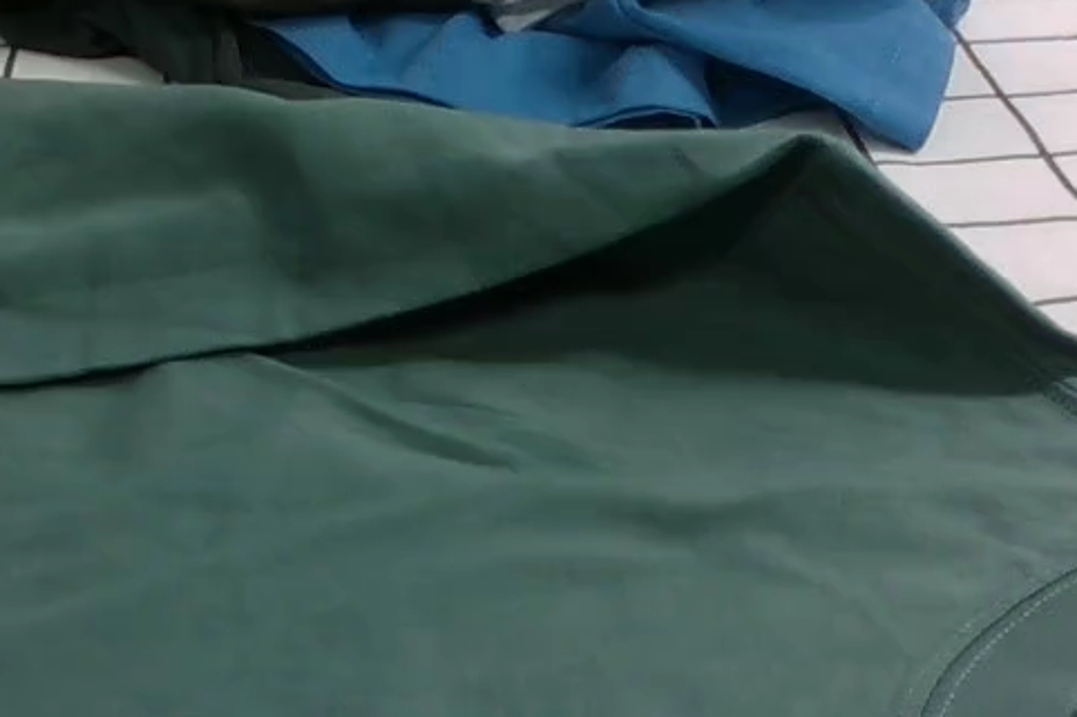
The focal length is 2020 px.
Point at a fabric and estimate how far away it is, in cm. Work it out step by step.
Location: (687, 50)
Edges: (307, 18), (952, 59)
Span in the image = √((952 − 307)² + (59 − 18)²) = 646 px
Physical span ≈ 18.4 cm
Distance = focal length × physical span ÷ span in the image = 2020 × 18.4 ÷ 646 = 57.5 cm
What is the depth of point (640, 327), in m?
0.469
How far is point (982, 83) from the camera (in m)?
0.586
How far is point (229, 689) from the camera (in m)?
0.371
